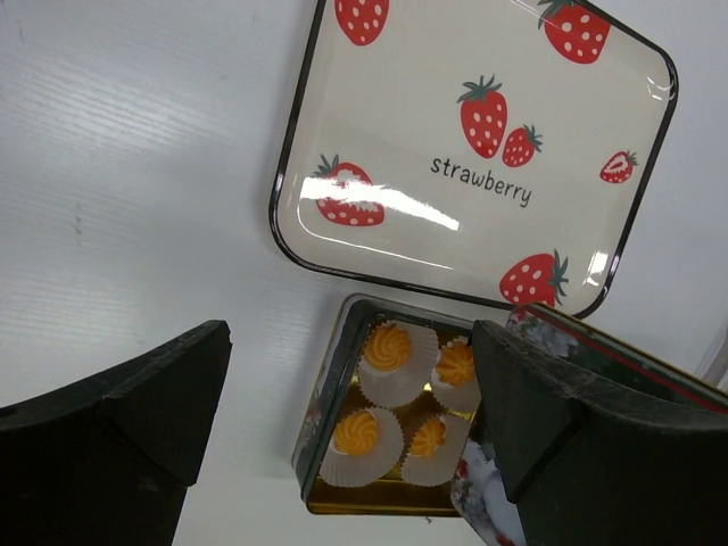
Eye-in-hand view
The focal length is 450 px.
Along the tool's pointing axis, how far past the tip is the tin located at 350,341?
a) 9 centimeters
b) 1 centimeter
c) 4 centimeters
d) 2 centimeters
a) 9 centimeters

